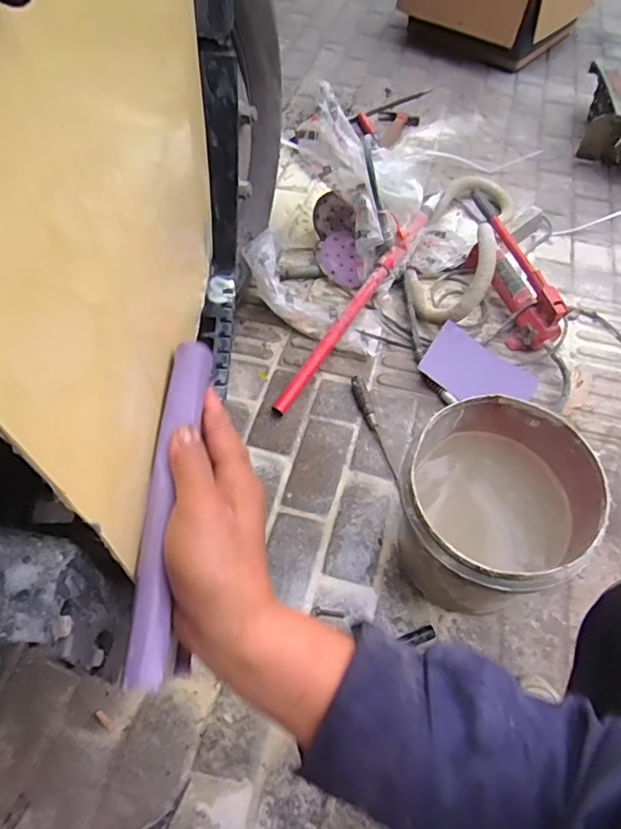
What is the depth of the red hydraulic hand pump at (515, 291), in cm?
117.7
